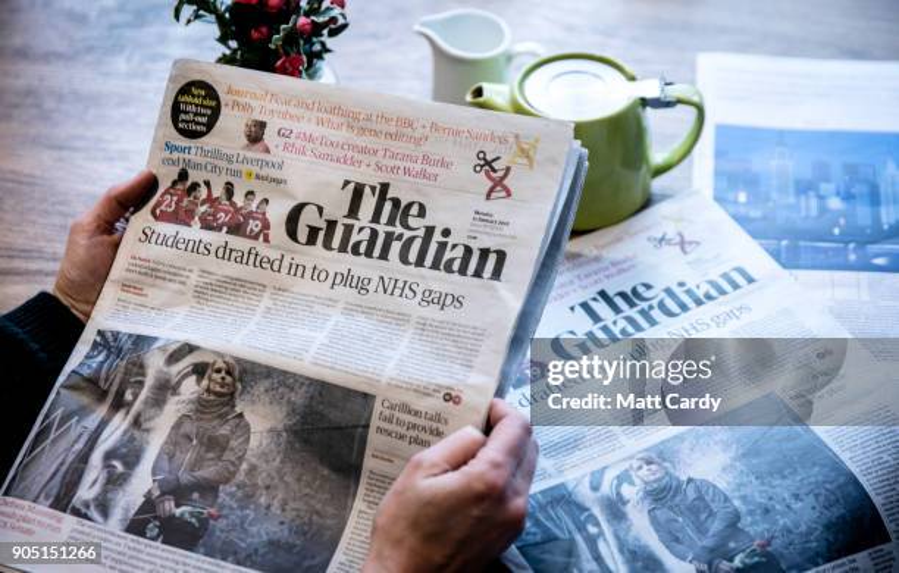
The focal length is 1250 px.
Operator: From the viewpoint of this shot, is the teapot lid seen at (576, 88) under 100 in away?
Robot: Yes.
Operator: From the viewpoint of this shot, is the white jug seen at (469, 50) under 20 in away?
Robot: No.
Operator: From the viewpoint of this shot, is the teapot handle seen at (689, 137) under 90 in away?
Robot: Yes.
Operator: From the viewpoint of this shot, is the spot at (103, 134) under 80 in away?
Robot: Yes.
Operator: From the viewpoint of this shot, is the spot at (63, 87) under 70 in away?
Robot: Yes.
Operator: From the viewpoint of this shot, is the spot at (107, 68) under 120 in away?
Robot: Yes.
